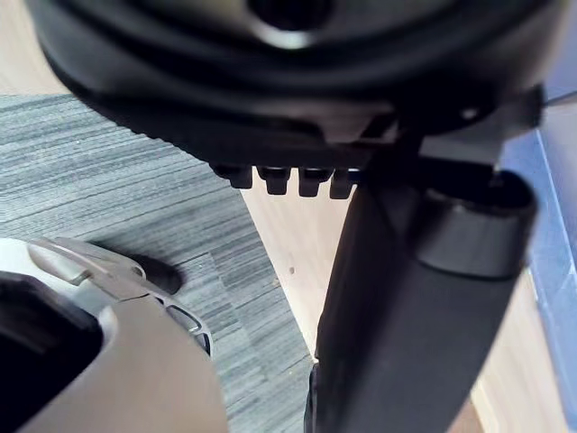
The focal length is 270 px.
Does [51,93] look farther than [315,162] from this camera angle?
Yes

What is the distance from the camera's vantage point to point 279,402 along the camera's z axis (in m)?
0.607

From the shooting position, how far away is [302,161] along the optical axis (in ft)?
0.216

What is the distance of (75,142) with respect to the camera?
50.2 cm

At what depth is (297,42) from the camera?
0.039 meters

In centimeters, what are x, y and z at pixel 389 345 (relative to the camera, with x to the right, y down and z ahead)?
(1.6, 2.1, 4.9)

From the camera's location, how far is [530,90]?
0.139 feet

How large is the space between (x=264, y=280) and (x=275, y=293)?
41 millimetres

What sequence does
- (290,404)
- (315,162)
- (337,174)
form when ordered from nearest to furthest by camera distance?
(315,162)
(337,174)
(290,404)

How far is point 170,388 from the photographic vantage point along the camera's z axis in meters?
0.169

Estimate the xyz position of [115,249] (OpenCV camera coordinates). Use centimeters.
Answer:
(-35.1, 3.6, 51.5)

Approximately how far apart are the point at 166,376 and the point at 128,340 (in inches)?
1.44

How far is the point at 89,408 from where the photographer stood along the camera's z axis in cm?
12.4

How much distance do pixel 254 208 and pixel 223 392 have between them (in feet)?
1.290

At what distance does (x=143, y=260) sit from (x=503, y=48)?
60.1 centimetres

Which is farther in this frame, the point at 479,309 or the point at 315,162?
the point at 315,162

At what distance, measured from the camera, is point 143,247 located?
0.531 m

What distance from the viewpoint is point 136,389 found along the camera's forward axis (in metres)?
0.151

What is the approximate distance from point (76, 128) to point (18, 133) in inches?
3.56

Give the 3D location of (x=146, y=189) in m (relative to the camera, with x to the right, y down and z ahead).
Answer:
(-0.307, -0.082, 0.539)

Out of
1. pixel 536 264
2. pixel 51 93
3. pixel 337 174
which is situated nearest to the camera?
pixel 337 174

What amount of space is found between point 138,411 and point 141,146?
0.534 meters

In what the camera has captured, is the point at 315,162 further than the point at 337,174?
No
